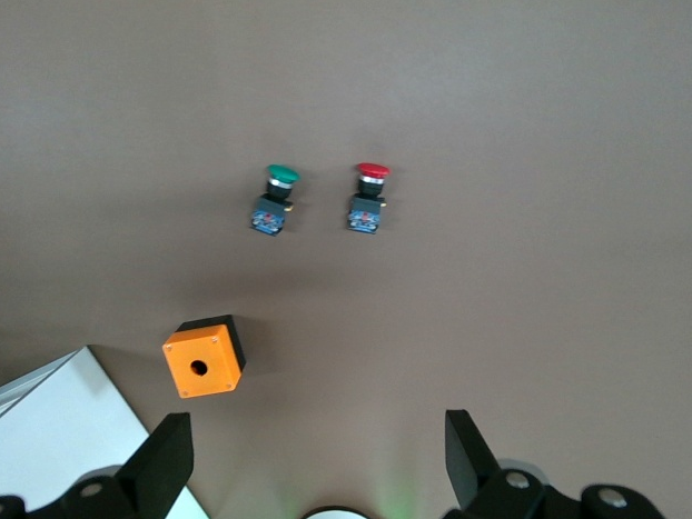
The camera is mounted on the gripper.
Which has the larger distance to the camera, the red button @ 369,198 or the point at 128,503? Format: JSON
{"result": "red button @ 369,198"}
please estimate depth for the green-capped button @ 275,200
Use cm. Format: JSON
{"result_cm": 51.4}
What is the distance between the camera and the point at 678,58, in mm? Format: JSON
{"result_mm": 476}
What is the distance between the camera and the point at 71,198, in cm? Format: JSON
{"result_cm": 53.6}
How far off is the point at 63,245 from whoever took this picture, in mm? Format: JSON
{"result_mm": 554}
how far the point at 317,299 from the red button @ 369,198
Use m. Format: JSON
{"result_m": 0.153}
